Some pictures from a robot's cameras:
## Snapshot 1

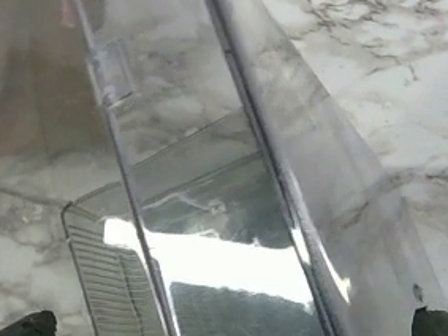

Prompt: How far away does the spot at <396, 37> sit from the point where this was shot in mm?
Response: Around 479 millimeters.

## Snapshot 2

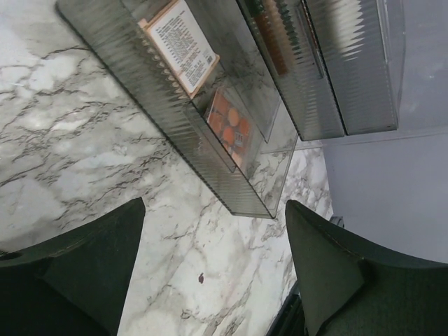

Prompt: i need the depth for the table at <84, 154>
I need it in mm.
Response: Somewhere near 175 millimeters.

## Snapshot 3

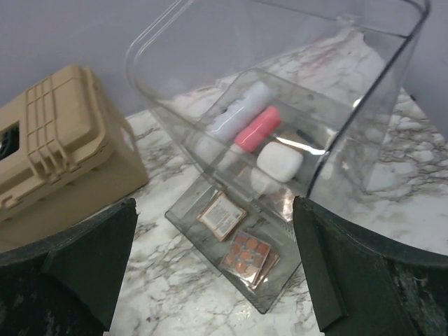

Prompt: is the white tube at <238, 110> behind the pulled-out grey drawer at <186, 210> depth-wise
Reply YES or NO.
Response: NO

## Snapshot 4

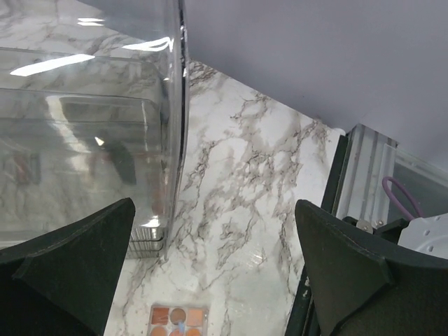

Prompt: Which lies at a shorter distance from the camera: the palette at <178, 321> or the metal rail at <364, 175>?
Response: The palette, by the look of it.

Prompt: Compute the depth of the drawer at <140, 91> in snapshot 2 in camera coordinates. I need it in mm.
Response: 197 millimeters from the camera.

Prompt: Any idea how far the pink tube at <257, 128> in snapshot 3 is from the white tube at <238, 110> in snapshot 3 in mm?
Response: They're about 43 millimeters apart.

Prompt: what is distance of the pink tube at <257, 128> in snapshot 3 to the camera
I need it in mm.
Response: Close to 427 millimeters.

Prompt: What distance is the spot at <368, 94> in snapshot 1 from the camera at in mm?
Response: That's 477 millimeters.

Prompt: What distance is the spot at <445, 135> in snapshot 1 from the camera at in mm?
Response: Maybe 444 millimeters.

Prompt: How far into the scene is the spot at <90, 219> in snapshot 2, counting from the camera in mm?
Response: Looks like 175 millimeters.

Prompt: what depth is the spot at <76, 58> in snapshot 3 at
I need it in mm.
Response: Somewhere near 592 millimeters.

